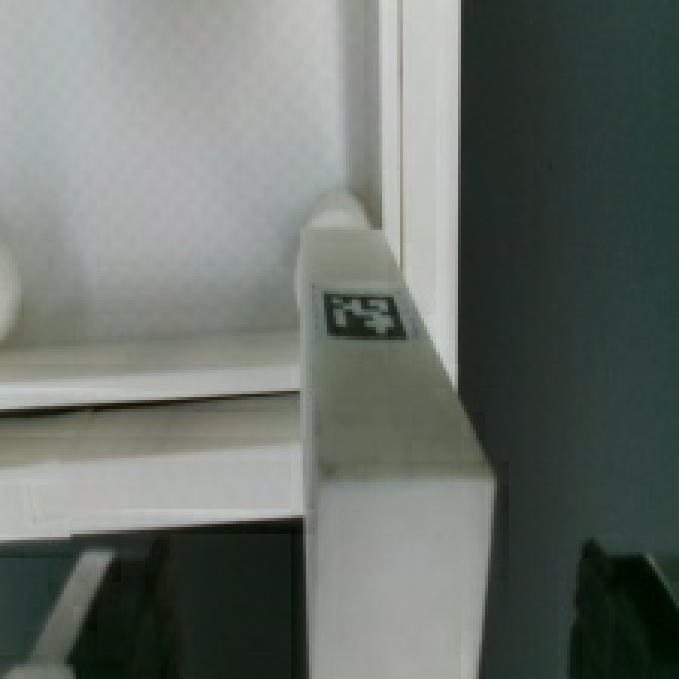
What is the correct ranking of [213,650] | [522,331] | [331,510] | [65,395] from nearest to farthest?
[331,510] < [65,395] < [522,331] < [213,650]

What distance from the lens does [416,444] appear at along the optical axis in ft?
0.286

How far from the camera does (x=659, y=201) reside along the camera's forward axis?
0.212 metres

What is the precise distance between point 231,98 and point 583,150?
0.152 m

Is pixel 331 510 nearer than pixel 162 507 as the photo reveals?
Yes

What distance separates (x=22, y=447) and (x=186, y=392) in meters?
0.083

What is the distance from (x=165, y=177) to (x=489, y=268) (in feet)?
0.481

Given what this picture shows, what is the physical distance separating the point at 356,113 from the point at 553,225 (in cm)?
9.3

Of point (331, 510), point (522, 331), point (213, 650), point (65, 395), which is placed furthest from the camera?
point (213, 650)

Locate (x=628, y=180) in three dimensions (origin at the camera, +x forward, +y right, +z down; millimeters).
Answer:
(211, 125, -38)

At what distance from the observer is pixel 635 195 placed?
0.695ft

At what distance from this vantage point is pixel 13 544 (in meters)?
0.252

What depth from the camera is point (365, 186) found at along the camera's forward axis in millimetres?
210

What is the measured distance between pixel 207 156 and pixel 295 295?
5.1 centimetres

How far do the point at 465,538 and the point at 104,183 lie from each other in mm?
189

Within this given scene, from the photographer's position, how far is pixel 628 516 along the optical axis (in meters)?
0.243

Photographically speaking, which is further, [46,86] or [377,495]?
[46,86]

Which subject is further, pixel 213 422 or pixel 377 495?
pixel 213 422

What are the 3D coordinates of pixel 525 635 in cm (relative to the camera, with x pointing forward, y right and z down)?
(25.7, 9.7, 9.1)

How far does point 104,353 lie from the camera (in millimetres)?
217

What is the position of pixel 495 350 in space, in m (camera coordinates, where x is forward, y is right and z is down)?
(0.227, 0.072, 0.004)

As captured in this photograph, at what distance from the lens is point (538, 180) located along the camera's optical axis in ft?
0.692

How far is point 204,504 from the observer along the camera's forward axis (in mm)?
211
